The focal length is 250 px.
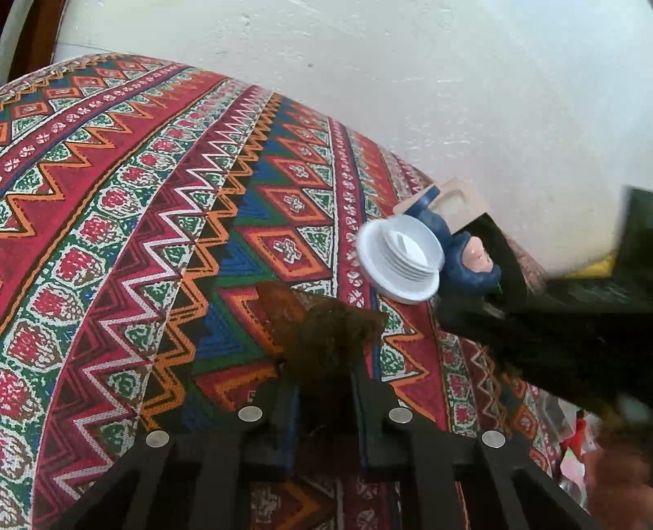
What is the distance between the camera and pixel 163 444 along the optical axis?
0.049 metres

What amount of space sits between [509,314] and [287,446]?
0.152m

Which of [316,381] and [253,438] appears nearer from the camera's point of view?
[253,438]

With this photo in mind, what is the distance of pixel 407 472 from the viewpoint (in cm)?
5.1

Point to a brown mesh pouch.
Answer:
[322,326]

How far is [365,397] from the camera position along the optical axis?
8.1 cm

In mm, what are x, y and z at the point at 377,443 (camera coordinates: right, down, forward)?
(16, 51, 60)

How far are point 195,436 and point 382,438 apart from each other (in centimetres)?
5.7

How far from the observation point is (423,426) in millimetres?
62

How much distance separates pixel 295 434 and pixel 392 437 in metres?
0.030

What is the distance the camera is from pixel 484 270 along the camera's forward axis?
0.532 ft

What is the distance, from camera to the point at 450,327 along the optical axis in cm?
14.5

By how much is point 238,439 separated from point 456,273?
0.565 ft

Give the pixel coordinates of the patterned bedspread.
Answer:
(122, 228)

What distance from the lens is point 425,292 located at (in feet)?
0.553

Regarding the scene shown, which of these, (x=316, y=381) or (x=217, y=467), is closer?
(x=217, y=467)

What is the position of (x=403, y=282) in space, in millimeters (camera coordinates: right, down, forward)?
(56, 9, 168)

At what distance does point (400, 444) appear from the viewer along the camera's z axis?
2.34 inches
